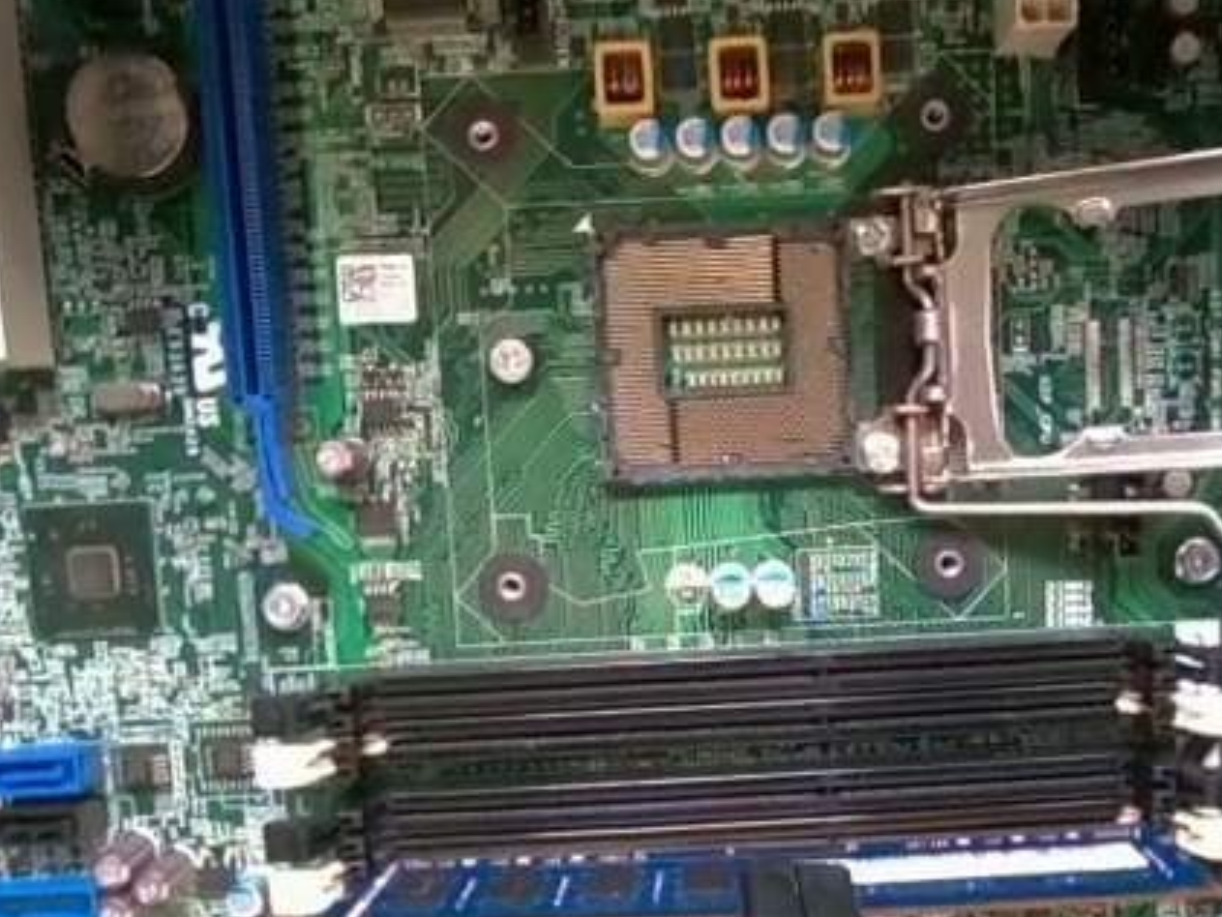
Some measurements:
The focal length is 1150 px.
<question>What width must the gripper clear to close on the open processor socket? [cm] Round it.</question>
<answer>About 4 cm</answer>
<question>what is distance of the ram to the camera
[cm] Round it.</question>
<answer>About 18 cm</answer>
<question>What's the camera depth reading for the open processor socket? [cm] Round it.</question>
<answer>About 19 cm</answer>
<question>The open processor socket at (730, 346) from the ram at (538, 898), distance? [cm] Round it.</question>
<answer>About 10 cm</answer>
